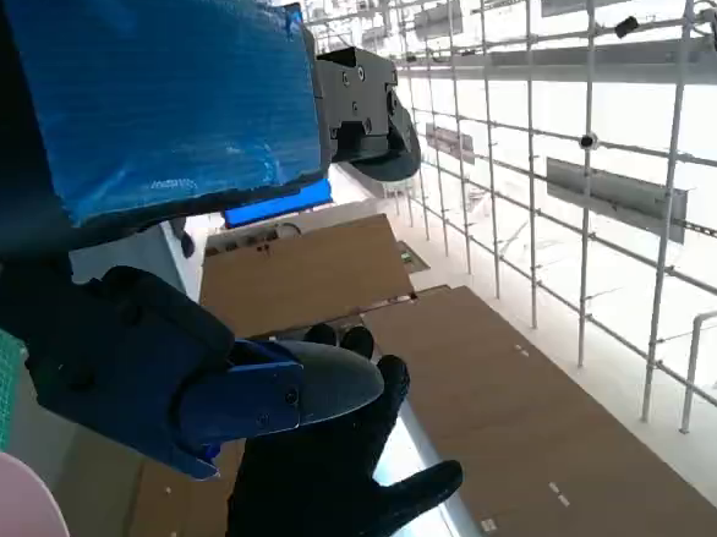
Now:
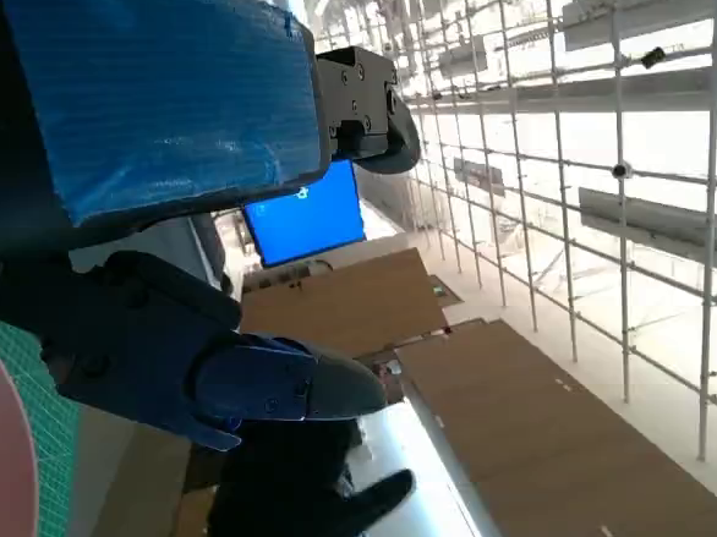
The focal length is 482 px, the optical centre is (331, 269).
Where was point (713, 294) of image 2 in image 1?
[667, 265]
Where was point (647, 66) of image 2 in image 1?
[620, 36]
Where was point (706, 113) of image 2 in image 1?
[673, 86]
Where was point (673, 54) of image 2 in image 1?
[646, 24]
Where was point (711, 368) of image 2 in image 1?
[659, 336]
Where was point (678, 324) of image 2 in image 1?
[632, 293]
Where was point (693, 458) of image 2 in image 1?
[636, 419]
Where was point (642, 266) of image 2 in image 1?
[603, 236]
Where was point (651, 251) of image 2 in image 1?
[612, 222]
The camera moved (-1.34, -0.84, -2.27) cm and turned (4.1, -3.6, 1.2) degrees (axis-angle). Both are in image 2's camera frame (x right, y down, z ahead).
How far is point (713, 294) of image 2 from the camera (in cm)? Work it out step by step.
In image 1: (667, 265)
Lens distortion: small
Corrected for the turn = (667, 265) rotated by (-4.1, 3.6, -1.2) degrees = (715, 292)
Disparity in x = 715 - 713 = 2 px, too small to triangulate
Estimated depth ≈ 240.1 cm
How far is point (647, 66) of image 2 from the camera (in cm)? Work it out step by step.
In image 1: (620, 36)
Lens distortion: small
Corrected for the turn = (620, 36) rotated by (-4.1, 3.6, -1.2) degrees = (648, 63)
Disparity in y = 63 - 66 = -3 px, too small to triangulate
Estimated depth ≈ 239.3 cm
